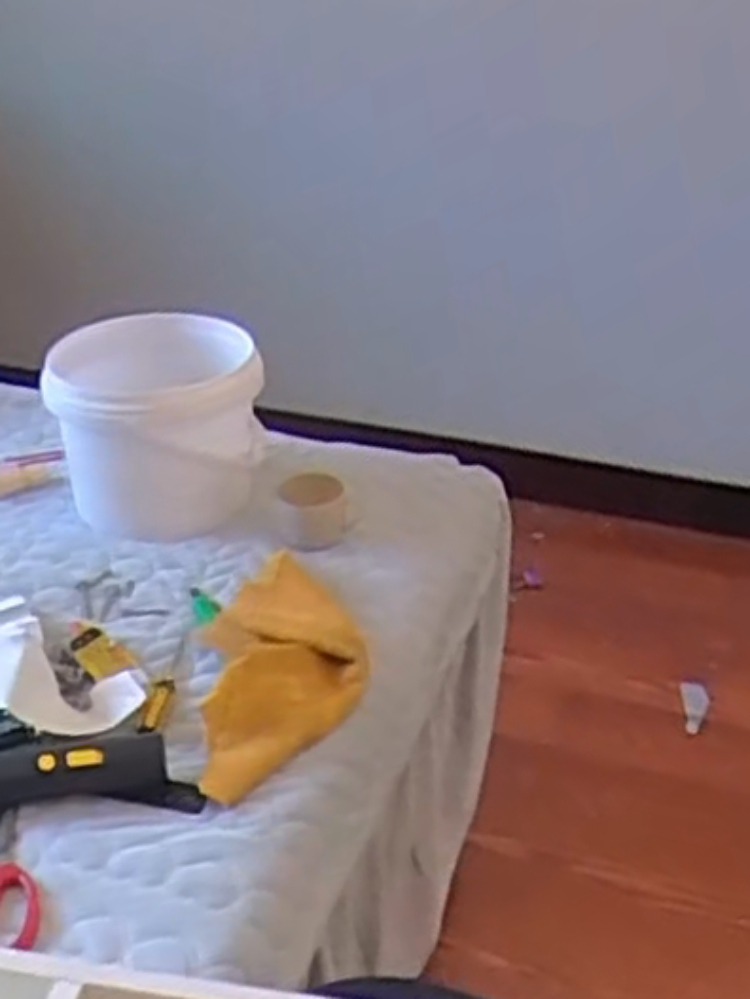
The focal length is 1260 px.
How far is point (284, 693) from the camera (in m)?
0.927
